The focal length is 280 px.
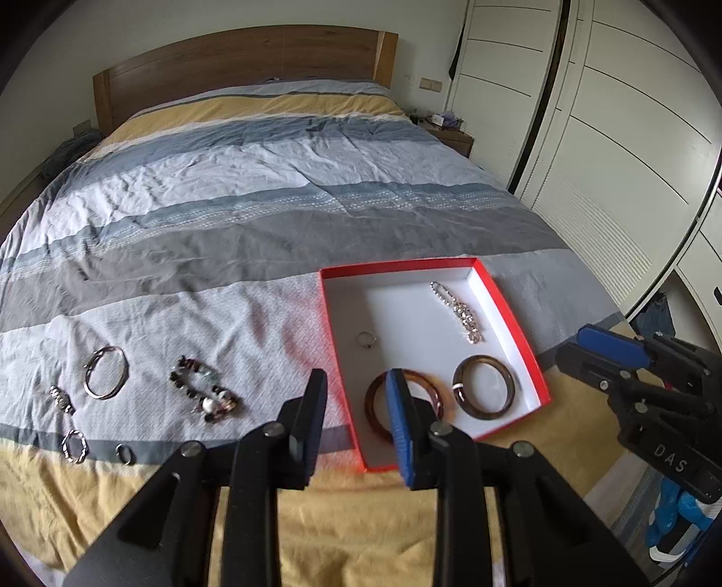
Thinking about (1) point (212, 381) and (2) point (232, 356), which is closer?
(1) point (212, 381)

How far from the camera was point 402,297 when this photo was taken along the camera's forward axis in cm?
32.7

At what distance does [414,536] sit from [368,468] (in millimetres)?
81

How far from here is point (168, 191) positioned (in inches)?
18.40

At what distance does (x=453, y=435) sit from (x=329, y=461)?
0.173 metres

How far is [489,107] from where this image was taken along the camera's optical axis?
121.6 centimetres

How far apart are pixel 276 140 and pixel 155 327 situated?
0.672 metres

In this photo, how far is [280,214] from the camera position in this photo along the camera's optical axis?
1.392ft

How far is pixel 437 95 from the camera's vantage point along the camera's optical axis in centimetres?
149.8

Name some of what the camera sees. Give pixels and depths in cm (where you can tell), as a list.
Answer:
- wooden headboard (244, 63)
- red box (502, 302): 29.8 cm
- ring (366, 339)
- wide bed (271, 190): 47.8 cm

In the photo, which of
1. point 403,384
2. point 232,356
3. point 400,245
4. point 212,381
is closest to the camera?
point 403,384

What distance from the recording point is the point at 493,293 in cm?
31.1

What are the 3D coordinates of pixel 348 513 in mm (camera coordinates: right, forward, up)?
(-7, 178, -169)

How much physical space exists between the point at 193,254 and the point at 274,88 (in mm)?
1178

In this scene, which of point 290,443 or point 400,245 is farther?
point 400,245

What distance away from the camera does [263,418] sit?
0.226 metres

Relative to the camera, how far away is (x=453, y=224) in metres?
0.452

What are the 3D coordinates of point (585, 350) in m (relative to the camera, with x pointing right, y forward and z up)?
(0.125, 0.113, -0.026)
